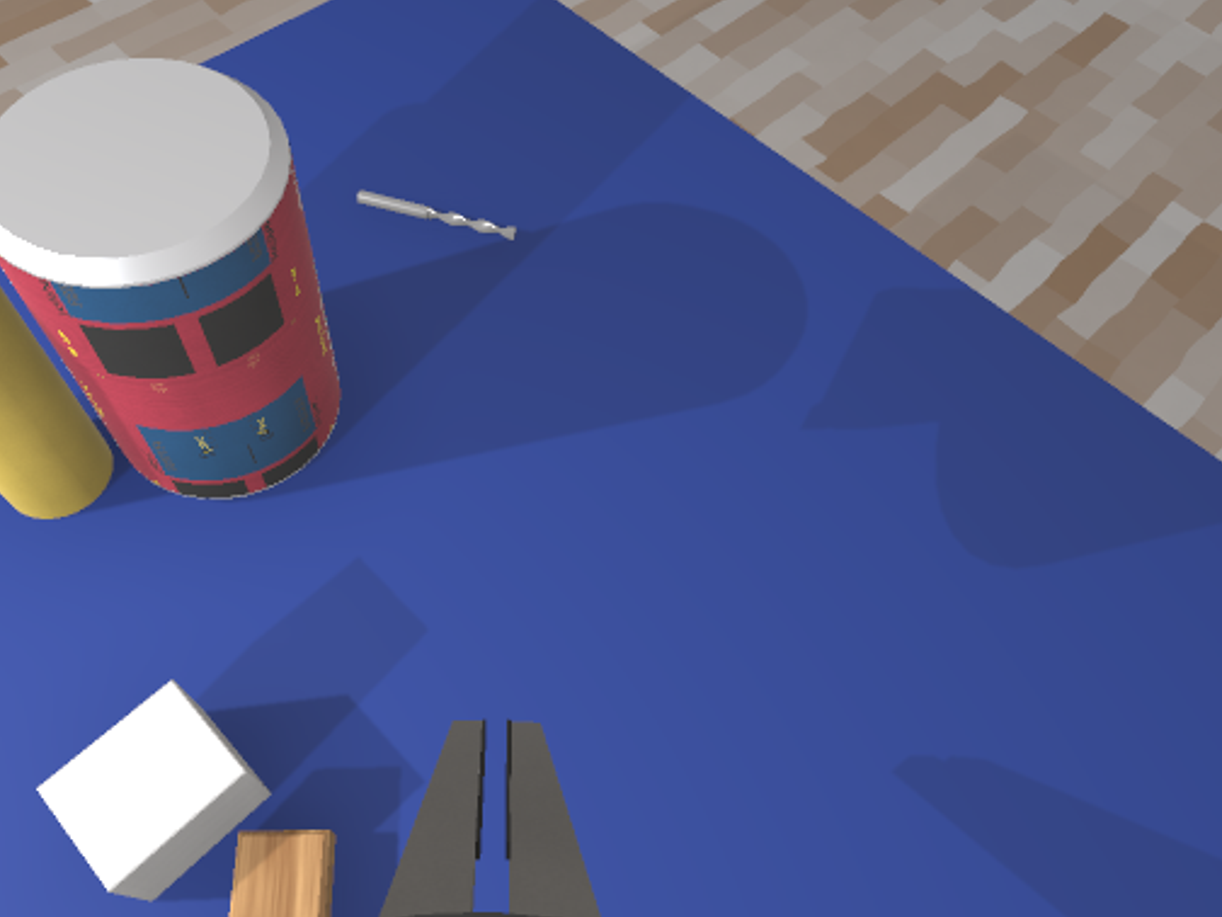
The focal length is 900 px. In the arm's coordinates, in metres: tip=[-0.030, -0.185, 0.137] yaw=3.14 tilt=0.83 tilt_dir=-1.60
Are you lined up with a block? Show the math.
Block: pixel (277, 893)
Going straight down, the gripper lands at: (487, 795)
Error right in the picture ≈ -0.052 m
Error up in the picture ≈ -0.026 m
Picture right, in the arm's axes = (cos(yaw), sin(yaw)) = (cos(3.14), sin(3.14)) = (-1.000, 0.002)
Picture up, in the arm's axes = (-sin(yaw), cos(yaw)) = (-0.002, -1.000)
Move = error right * picture right + error up * picture up = -0.052 * (-1.000, 0.002) + (-0.026) * (-0.002, -1.000) = (0.052, 0.026) m
Goal = tip + move = (-0.030, -0.185) + (0.052, 0.026) = (0.022, -0.159) m
Length of the move = sqrt(0.052^2 + 0.026^2) = 0.058 m
Lined up (within 0.02 m)? 0.058 >= 0.02, so no
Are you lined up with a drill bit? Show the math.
Drill bit: pixel (430, 214)
Going straight down, the gripper lands at: (487, 795)
Error right in the picture ≈ -0.029 m
Error up in the picture ≈ 0.213 m
Picture right, in the arm's axes = (cos(yaw), sin(yaw)) = (cos(3.14), sin(3.14)) = (-1.000, 0.002)
Picture up, in the arm's axes = (-sin(yaw), cos(yaw)) = (-0.002, -1.000)
Move = error right * picture right + error up * picture up = -0.029 * (-1.000, 0.002) + 0.213 * (-0.002, -1.000) = (0.029, -0.213) m
Goal = tip + move = (-0.030, -0.185) + (0.029, -0.213) = (-0.001, -0.398) m
Length of the move = sqrt(0.029^2 + (-0.213)^2) = 0.215 m
Lined up (within 0.02 m)? 0.215 >= 0.02, so no
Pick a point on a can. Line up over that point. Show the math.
Can: pixel (166, 268)
Going straight down, the gripper lands at: (487, 795)
Error right in the picture ≈ -0.076 m
Error up in the picture ≈ 0.091 m
Picture right, in the arm's axes = (cos(yaw), sin(yaw)) = (cos(3.14), sin(3.14)) = (-1.000, 0.002)
Picture up, in the arm's axes = (-sin(yaw), cos(yaw)) = (-0.002, -1.000)
Move = error right * picture right + error up * picture up = -0.076 * (-1.000, 0.002) + 0.091 * (-0.002, -1.000) = (0.076, -0.091) m
Goal = tip + move = (-0.030, -0.185) + (0.076, -0.091) = (0.046, -0.276) m
Length of the move = sqrt(0.076^2 + (-0.091)^2) = 0.119 m
Lined up before the move (within 0.02 m)? 0.119 >= 0.02, so no
